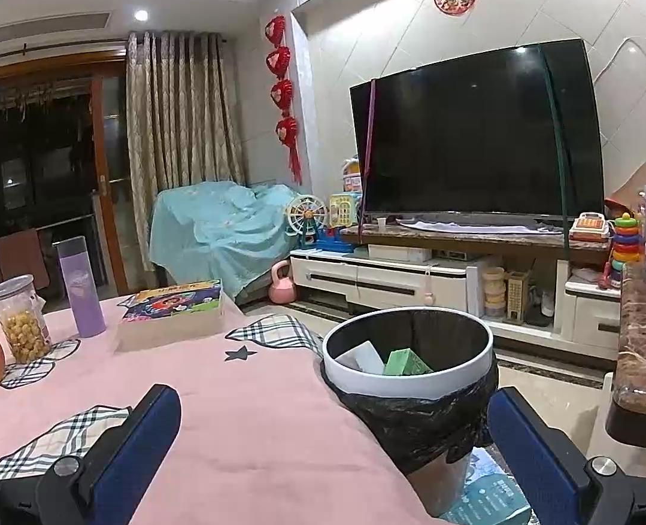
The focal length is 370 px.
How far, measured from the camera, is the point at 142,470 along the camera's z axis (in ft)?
0.253

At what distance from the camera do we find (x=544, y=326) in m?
1.207

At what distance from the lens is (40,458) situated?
10.18 inches

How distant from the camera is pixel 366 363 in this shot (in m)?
0.436

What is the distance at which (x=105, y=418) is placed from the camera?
34.0cm

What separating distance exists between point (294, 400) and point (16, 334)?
21.72 inches

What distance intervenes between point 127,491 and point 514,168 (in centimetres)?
152.4

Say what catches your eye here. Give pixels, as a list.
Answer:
- trash bin (408, 367)

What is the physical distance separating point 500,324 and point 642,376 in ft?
3.434

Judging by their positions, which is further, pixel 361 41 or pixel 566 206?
pixel 361 41

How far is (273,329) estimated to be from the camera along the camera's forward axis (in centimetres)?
56.1

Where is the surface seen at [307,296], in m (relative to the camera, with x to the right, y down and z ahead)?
(-0.095, 0.208, 2.251)

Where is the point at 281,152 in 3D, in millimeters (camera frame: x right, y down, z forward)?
(-310, -826, 2674)

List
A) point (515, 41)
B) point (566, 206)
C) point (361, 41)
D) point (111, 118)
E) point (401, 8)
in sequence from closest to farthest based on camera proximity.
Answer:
point (566, 206)
point (515, 41)
point (401, 8)
point (361, 41)
point (111, 118)

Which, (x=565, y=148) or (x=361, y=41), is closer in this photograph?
(x=565, y=148)

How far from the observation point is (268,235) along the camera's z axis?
2.187 meters

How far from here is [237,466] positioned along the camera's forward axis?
0.882 ft

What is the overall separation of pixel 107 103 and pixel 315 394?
122.33 inches
